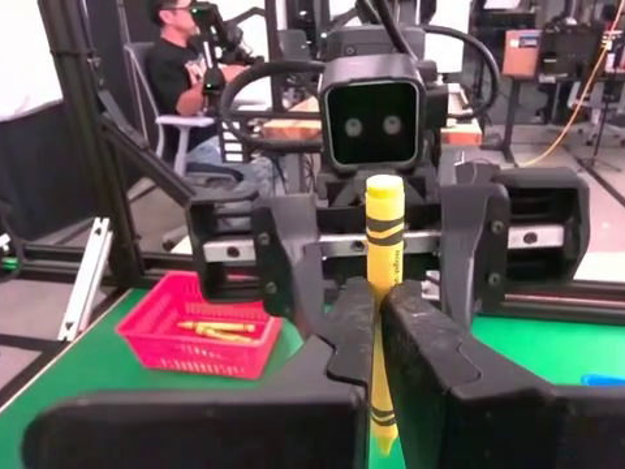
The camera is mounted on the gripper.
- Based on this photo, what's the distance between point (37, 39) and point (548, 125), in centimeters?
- Roughly 417.4 centimeters
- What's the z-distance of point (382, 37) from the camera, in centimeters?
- Roughly 23.6 centimeters
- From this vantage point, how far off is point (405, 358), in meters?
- Roughly 0.080 meters
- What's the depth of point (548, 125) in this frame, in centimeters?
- Roughly 400.8 centimeters
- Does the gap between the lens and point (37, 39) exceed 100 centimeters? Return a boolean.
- True
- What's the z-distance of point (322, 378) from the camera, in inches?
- Roughly 2.4 inches
